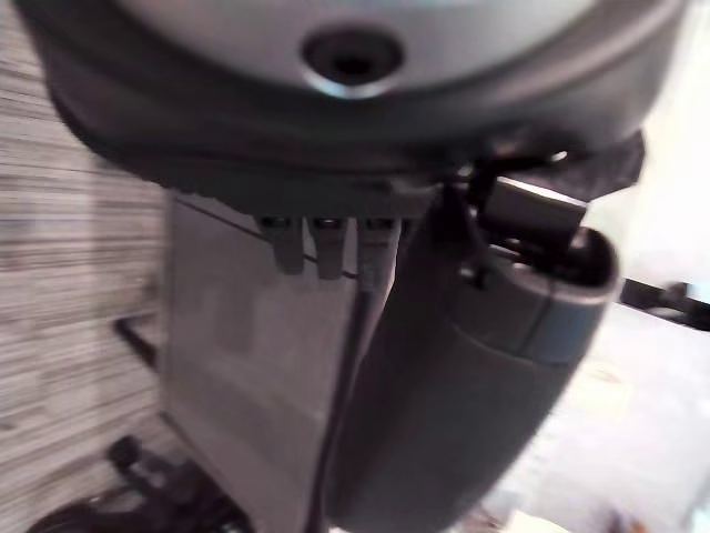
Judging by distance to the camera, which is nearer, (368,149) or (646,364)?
(368,149)

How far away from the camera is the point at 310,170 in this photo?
6.7 cm

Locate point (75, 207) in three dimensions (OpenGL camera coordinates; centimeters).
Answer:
(-54.1, 13.5, -64.2)

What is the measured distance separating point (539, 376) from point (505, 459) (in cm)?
3.3

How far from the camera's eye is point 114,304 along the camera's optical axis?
0.768 m

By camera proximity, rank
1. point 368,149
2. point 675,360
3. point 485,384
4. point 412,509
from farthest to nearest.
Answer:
point 675,360, point 412,509, point 485,384, point 368,149

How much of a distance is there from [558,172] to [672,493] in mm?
881

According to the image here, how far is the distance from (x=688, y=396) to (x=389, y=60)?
0.810 m

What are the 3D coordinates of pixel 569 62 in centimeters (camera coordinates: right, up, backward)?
(3.1, 3.1, -4.8)

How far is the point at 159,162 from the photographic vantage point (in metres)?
0.067

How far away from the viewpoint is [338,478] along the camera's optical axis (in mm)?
125

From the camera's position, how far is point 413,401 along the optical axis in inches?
3.60

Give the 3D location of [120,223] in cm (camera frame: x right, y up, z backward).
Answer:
(-50.6, 11.4, -71.6)

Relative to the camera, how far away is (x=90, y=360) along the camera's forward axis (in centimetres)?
76.6

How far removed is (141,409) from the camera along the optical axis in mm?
928

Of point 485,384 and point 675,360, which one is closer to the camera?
point 485,384

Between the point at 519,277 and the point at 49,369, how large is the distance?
95.3 cm

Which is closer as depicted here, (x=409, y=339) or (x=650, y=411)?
(x=409, y=339)

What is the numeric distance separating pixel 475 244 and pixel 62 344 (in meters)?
0.923

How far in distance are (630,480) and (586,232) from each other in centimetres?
85.6

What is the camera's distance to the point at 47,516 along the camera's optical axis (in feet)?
2.667

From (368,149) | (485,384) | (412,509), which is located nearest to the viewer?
(368,149)

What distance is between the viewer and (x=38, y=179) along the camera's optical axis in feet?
1.910
